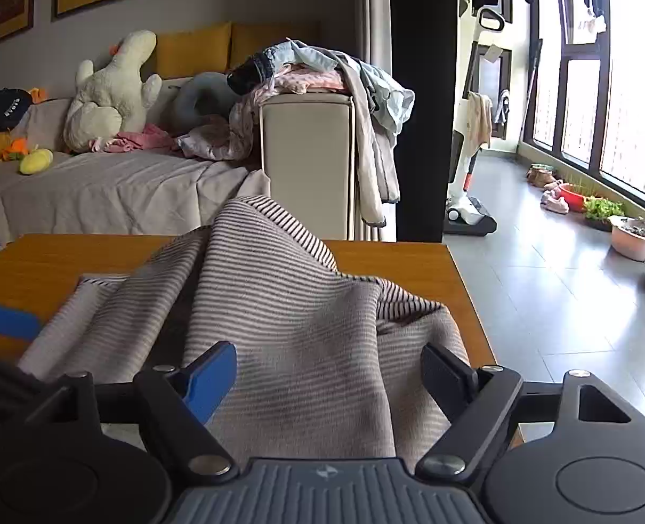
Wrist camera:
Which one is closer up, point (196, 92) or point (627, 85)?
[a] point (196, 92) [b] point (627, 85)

[a]

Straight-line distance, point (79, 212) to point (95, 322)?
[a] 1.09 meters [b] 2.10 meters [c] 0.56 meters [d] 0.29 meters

[a]

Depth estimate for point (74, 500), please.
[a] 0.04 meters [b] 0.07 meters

[a]

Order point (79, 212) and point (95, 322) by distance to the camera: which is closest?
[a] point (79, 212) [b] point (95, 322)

[b]

